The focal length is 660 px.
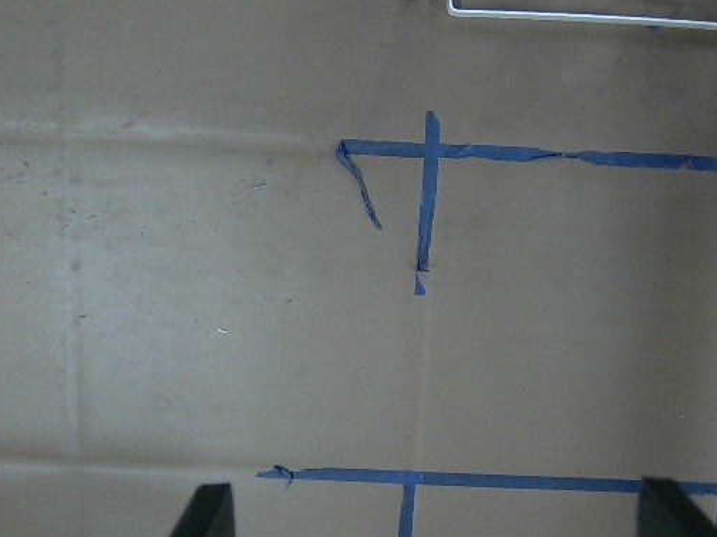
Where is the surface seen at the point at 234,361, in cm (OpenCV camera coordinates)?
(-8.9, 6.7, 48.0)

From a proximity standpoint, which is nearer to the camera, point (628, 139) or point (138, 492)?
point (628, 139)

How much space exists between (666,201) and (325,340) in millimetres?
259

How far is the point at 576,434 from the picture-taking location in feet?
1.584

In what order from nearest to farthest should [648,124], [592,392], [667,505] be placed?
1. [667,505]
2. [648,124]
3. [592,392]

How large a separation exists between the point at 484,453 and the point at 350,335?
0.436 ft

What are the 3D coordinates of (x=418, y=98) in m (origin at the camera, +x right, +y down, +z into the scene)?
(0.041, -0.115, 0.446)

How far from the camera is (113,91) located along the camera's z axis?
451 millimetres

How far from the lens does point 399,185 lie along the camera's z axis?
0.456 meters

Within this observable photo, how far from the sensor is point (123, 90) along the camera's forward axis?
0.451 meters

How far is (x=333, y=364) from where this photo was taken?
18.85 inches

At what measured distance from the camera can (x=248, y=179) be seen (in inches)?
18.05

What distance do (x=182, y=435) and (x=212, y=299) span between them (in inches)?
4.14

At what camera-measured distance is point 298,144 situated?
454 millimetres

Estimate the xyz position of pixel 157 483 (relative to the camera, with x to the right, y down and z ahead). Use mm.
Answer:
(-149, 160, 498)

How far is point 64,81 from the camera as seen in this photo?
0.451m

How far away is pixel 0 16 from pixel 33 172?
104mm

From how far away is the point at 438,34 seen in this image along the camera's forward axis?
439mm

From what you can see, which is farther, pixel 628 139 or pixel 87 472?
pixel 87 472

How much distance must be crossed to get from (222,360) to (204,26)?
23.1 cm

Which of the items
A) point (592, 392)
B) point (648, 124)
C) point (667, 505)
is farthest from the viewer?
point (592, 392)

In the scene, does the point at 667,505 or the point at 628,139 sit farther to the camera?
the point at 628,139
